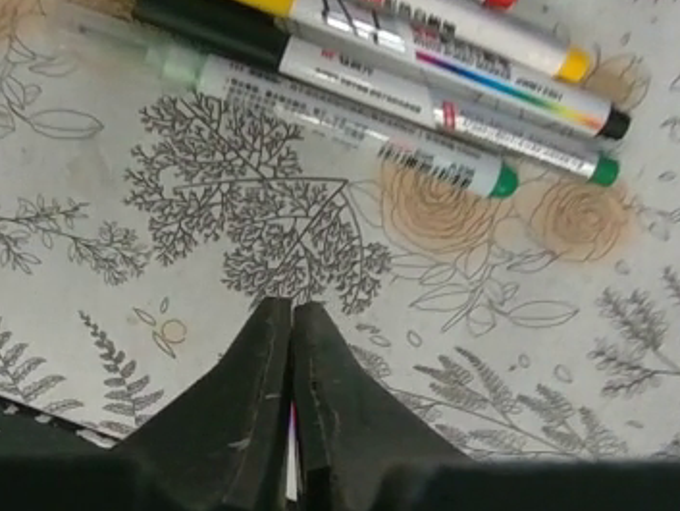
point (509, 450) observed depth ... 26.4 cm
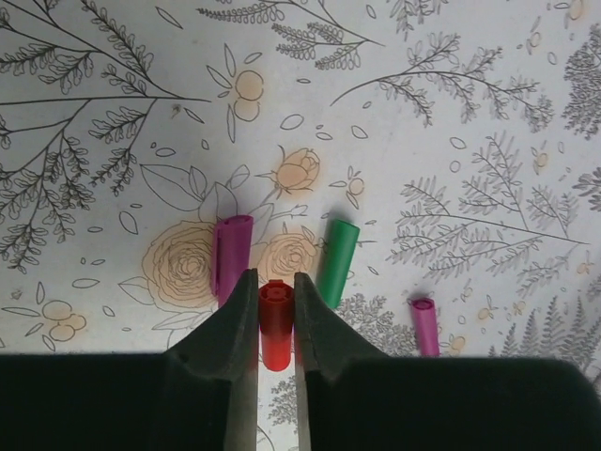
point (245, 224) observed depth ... 15.4 cm
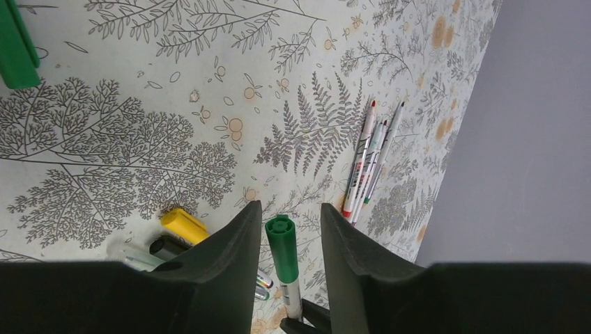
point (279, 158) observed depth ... 25.0 cm
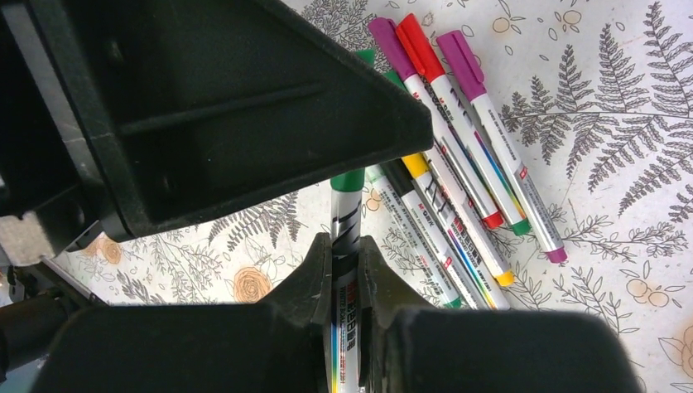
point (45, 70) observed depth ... 6.6 cm
